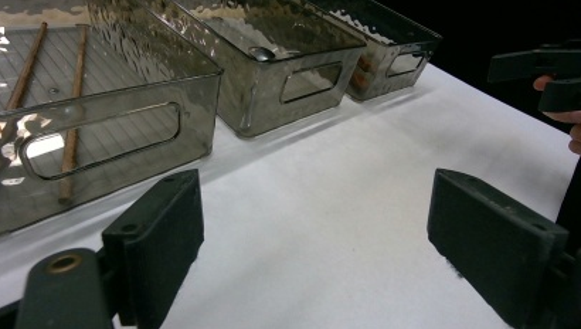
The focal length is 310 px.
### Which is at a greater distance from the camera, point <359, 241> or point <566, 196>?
point <566, 196>

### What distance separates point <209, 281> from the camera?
18.1 cm

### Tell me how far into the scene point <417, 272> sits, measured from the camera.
22.2 cm

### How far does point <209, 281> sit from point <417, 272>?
14.7 cm

